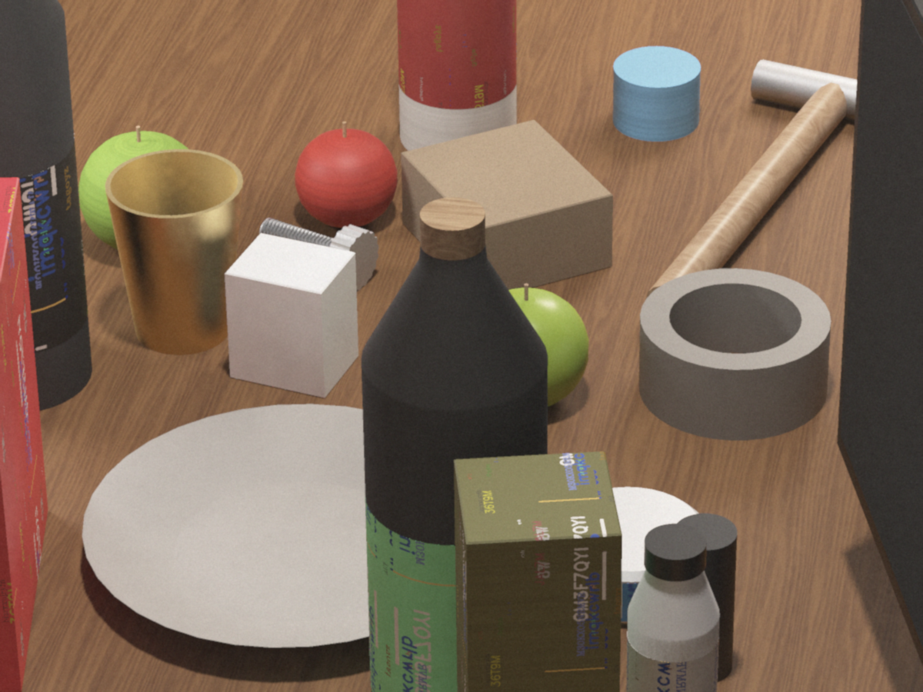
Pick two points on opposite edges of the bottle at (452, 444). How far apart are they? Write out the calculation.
True span ≈ 8.7 cm
Edge pixels: (364, 444), (547, 444)
Span in pixels = 547 - 364 = 183 px
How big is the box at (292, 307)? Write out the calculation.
True span ≈ 8.5 cm
Edge pixels: (276, 387), (306, 243)
Span in pixels = √((306 - 276)² + (387 - 243)²) = 147 px
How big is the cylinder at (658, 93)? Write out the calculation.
True span ≈ 5.6 cm
Edge pixels: (613, 93), (699, 93)
Span in pixels = 699 - 613 = 86 px
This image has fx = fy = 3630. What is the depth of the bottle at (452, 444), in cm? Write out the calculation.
Distance = focal length · true span / span in pixels = 3630 · 8.7 / 183 = 172.6 cm
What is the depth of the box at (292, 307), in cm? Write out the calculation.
Distance = focal length · true span / span in pixels = 3630 · 8.5 / 147 = 209.9 cm
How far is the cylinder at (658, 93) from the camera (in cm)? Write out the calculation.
Distance = focal length · true span / span in pixels = 3630 · 5.6 / 86 = 236.4 cm
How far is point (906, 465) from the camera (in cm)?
175.9
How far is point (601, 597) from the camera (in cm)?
161.0
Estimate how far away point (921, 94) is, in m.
1.67
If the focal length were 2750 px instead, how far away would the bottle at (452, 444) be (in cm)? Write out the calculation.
Distance = focal length · true span / span in pixels = 2750 · 8.7 / 183 = 130.7 cm
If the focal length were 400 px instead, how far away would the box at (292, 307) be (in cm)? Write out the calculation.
Distance = focal length · true span / span in pixels = 400 · 8.5 / 147 = 23.1 cm
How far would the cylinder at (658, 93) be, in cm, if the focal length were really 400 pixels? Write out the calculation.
Distance = focal length · true span / span in pixels = 400 · 5.6 / 86 = 26.0 cm
